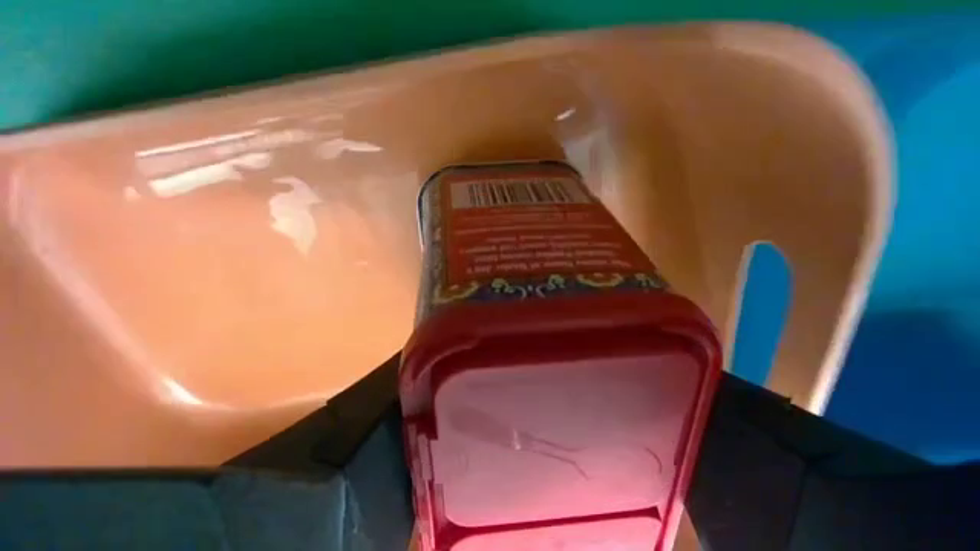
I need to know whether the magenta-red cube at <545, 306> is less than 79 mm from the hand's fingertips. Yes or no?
Yes.
